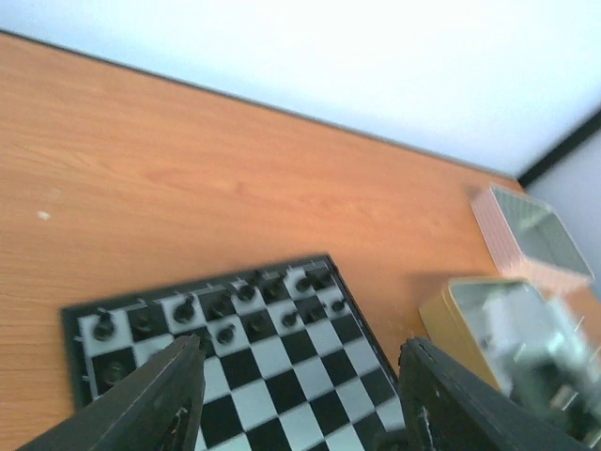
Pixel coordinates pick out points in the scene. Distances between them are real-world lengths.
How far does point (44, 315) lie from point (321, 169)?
402 millimetres

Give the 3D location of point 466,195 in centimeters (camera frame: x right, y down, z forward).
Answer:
(32.9, -6.0, 71.3)

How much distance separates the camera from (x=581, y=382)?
0.129 m

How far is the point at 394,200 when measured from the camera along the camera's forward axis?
60.2 centimetres

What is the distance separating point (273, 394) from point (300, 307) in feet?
0.303

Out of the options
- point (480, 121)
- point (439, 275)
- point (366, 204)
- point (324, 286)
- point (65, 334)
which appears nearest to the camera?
point (65, 334)

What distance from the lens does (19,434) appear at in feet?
0.813

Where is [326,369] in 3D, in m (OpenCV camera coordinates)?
(0.028, 0.137, 0.351)

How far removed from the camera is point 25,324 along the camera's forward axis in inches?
11.34

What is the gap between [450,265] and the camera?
1.830ft

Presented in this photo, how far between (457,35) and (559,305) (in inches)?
23.37

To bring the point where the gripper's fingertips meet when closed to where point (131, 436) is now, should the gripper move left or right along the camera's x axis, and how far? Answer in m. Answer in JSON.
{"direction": "left", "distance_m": 0.028}

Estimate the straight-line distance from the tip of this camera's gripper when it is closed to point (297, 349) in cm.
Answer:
27.0

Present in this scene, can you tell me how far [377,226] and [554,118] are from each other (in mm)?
543

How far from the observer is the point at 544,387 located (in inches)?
5.28

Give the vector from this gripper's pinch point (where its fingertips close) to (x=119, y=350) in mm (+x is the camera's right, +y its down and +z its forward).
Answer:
(-143, 64, 194)

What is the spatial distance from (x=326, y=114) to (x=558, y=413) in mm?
625

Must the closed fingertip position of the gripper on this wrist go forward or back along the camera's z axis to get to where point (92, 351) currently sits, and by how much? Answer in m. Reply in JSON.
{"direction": "forward", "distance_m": 0.186}

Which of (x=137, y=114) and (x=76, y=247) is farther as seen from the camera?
(x=137, y=114)

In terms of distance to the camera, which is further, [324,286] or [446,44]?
[446,44]

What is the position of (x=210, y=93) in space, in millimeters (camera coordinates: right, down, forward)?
(-137, -210, 579)

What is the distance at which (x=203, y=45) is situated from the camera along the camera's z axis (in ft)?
1.832

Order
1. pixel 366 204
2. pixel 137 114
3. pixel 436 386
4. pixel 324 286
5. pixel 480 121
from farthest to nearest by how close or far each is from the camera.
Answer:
1. pixel 480 121
2. pixel 366 204
3. pixel 137 114
4. pixel 324 286
5. pixel 436 386

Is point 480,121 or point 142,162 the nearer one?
point 142,162

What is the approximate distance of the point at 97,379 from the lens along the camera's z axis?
0.271m

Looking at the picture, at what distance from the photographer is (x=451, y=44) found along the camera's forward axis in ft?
2.005

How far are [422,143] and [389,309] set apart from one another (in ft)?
1.508
